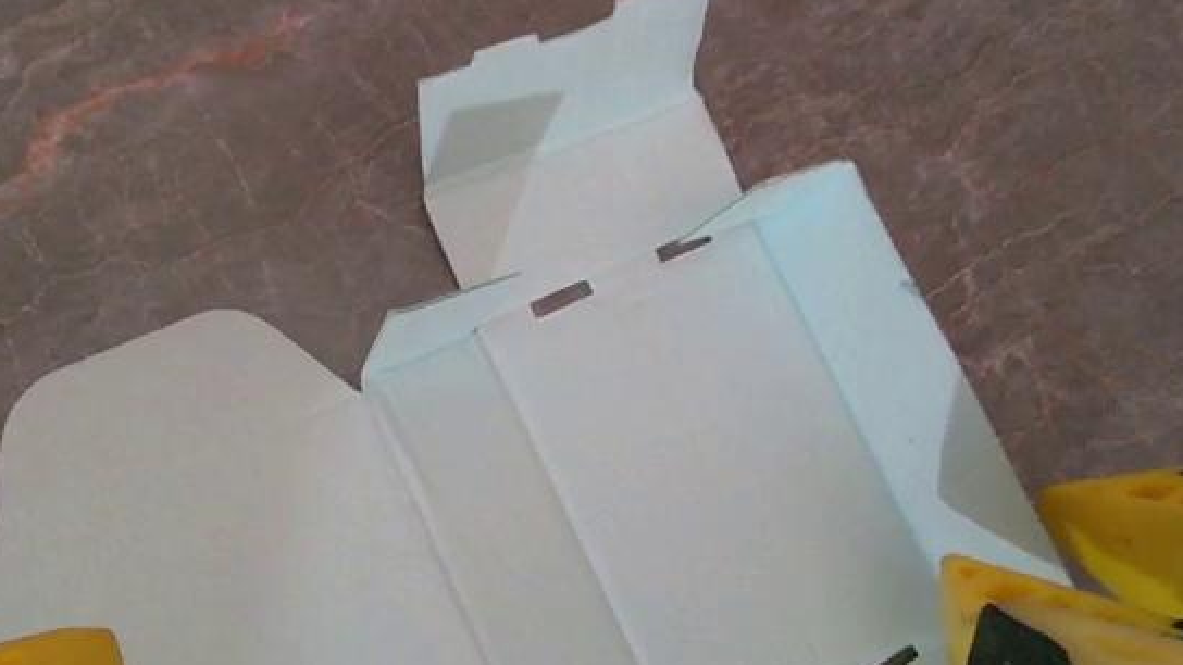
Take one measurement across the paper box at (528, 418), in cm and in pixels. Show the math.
True size ≈ 29.2 cm
Opposite edges: (9, 418), (984, 418)
Apparent size = 984 − 9 = 975 px
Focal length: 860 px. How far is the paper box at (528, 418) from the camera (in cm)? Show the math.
Distance = focal length × true size ÷ apparent size = 860 × 29.2 ÷ 975 = 25.8 cm
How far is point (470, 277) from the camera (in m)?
0.255
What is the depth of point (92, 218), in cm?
23.2
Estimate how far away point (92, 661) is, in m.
0.086
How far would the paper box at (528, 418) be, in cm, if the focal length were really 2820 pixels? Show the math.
Distance = focal length × true size ÷ apparent size = 2820 × 29.2 ÷ 975 = 84.5 cm
